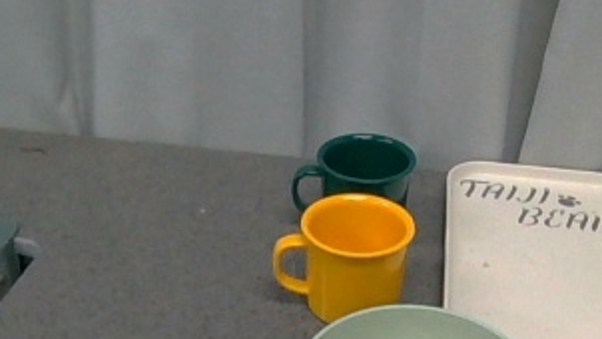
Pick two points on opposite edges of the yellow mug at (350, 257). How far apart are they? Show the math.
Real size ≈ 8.8 cm
Edge pixels: (277, 241), (404, 270)
Size in the image = √((404 - 277)² + (270 - 241)²) = 130 px
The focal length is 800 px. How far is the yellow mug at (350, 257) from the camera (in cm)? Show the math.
Distance = focal length × real size / size in the image = 800 × 8.8 / 130 = 54.2 cm
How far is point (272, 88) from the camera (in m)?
0.73
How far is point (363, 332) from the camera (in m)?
0.48
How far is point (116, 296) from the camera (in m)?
0.57
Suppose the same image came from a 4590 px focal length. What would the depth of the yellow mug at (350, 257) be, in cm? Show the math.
Distance = focal length × real size / size in the image = 4590 × 8.8 / 130 = 310.7 cm
